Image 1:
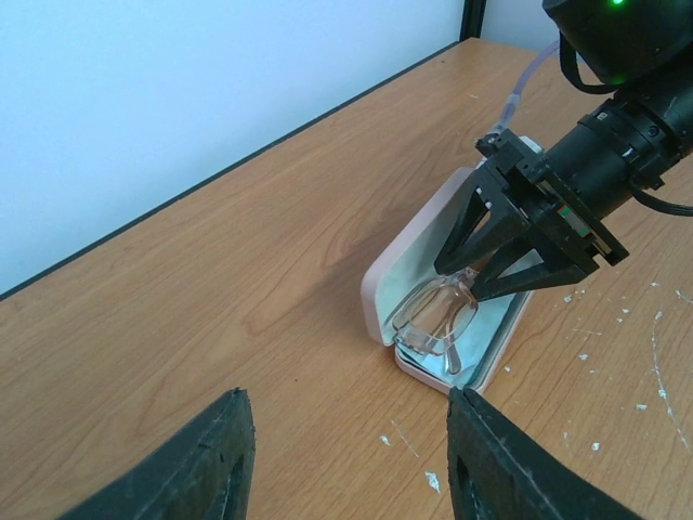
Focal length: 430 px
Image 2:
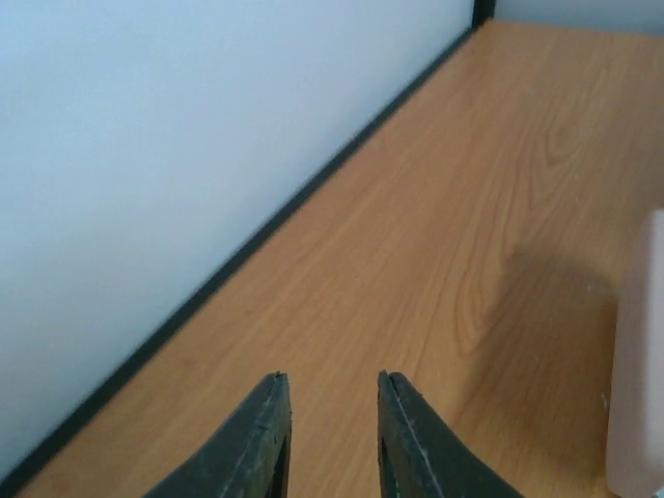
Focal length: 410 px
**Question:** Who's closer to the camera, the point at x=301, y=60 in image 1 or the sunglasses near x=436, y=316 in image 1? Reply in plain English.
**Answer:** The closer one is the sunglasses near x=436, y=316 in image 1.

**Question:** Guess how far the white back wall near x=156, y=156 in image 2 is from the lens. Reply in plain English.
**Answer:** About 0.296 metres from the camera.

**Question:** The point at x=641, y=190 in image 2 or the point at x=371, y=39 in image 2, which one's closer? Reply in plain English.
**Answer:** The point at x=641, y=190 in image 2.

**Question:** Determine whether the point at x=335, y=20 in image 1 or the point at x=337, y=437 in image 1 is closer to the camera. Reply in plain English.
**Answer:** The point at x=337, y=437 in image 1 is nearer.

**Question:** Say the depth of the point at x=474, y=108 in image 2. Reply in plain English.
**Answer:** The point at x=474, y=108 in image 2 sits about 0.498 metres away.

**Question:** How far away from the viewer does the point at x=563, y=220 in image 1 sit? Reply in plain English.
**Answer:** It's about 0.251 metres away.

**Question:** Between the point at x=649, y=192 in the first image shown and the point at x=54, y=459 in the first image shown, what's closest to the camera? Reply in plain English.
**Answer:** I'd say the point at x=54, y=459 in the first image shown.

